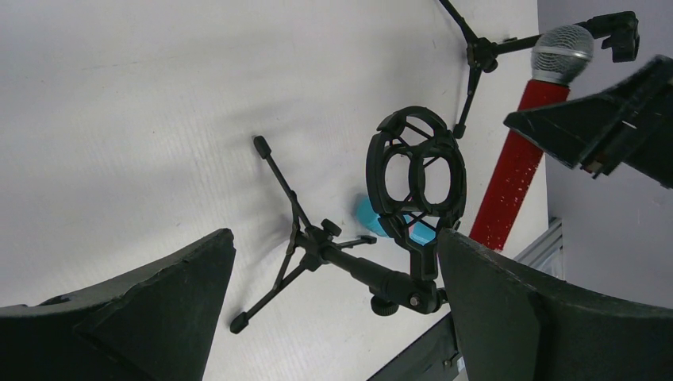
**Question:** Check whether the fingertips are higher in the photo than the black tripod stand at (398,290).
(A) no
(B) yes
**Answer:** B

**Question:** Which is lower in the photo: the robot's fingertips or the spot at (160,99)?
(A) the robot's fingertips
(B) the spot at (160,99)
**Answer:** A

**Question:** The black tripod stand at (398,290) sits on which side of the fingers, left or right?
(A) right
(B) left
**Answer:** A

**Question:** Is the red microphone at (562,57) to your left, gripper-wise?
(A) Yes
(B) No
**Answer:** B

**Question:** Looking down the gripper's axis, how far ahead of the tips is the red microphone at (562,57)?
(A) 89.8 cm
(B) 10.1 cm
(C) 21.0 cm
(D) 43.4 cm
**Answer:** C

